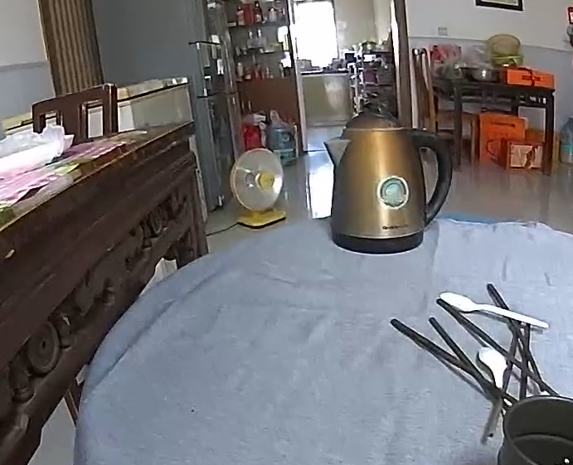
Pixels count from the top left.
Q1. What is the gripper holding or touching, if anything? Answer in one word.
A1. Nothing

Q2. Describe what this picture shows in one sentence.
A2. A round table covered with a grey-blue cloth holds a kettle, dark sticks, white spoons and a dark round container, in a home with a carved wooden table, a fan and shelves in the background.

Q3. Could you estimate how far the bronze kettle located at (386, 191) is from the camera, in m? Roughly is fine.
A3. Roughly 0.8 metres from the viewpoint.

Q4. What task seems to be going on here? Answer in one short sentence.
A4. The task seems to involve tidying or sorting the utensils on the table, perhaps into the dark container.

Q5. Depth reading at the spot at (57, 150), in m? Roughly is fine.
A5. About 0.8 metres from the camera.

Q6. How far does the spot at (261, 33) lie from the point of view of this shot, in m? Roughly is fine.
A6. Maybe 4.5 metres.

